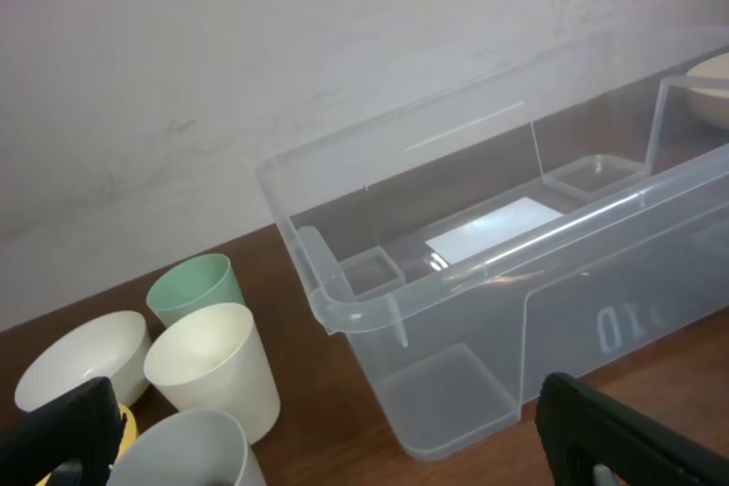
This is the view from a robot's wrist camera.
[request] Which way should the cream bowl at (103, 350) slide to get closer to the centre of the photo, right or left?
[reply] Right.
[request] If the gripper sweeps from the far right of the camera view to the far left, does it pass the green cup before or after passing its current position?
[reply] After.
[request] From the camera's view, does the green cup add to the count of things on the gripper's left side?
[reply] Yes.
